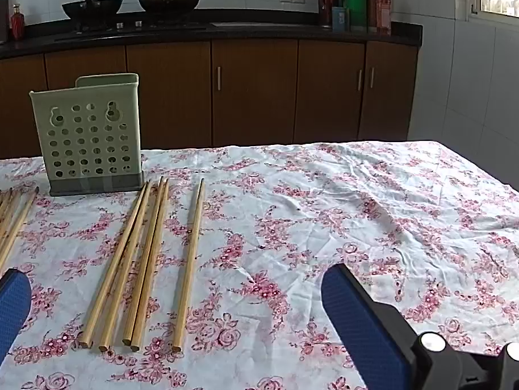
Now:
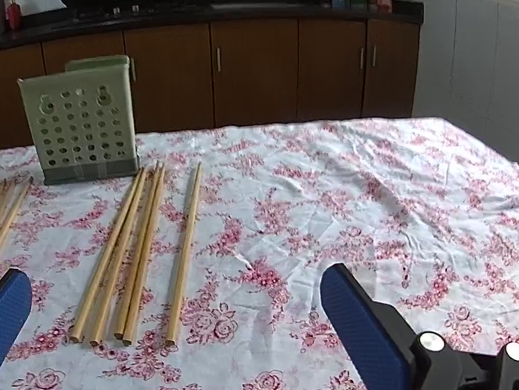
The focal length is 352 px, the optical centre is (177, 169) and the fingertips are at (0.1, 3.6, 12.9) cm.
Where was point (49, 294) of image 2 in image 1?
[57, 301]
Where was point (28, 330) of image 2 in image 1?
[37, 335]
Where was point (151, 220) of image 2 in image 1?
[156, 234]
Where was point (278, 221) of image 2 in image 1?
[278, 237]
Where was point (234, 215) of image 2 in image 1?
[236, 231]
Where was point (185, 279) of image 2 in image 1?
[189, 290]
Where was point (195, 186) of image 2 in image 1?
[198, 202]
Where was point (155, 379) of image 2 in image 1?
[162, 383]
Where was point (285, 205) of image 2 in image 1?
[284, 222]
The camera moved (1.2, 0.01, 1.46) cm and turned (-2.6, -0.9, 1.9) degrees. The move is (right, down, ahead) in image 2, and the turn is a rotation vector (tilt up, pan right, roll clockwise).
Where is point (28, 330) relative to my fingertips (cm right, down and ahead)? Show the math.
Same point in image 1: (37, 335)
Lens distortion: too large to triangulate
Estimated depth ≈ 23.4 cm
Right of the camera ≈ -11.5 cm
Down from the camera ≈ 12.4 cm
Offset = (right, down, depth) - fingertips = (-11.5, 12.4, 23.4) - (0.1, 3.6, 12.9) = (-11.6, 8.8, 10.5) cm
Would the fingertips close on that exact spot? no
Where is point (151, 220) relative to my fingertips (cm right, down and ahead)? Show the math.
Same point in image 1: (156, 234)
Lens distortion: small
With the camera's turn undone = (156, 234) rotated by (2.6, 0.9, -1.9) degrees = (164, 218)
Shift in x = 164 - 151 = 13 px
Pixels from centre = 164 - 177 = -13 px
Depth = (focal length · move right - pixels from centre · move ahead) / shift = (352 · 1.2 - (-13) · 1.46) / 13 = (422.4 - (-18.98)) / 13 = 441.38 / 13 = 34.0 cm
Right of the camera = (x - centre x) · depth / focal length = (151 - 177) · 34.0 / 352 = -2.5 cm
Down from the camera = (y - centre y) · depth / focal length = (220 - 169) · 34.0 / 352 = 4.9 cm
Offset = (right, down, depth) - fingertips = (-2.5, 4.9, 34.0) - (0.1, 3.6, 12.9) = (-2.6, 1.3, 21.1) cm
Would the fingertips close on that exact spot? no
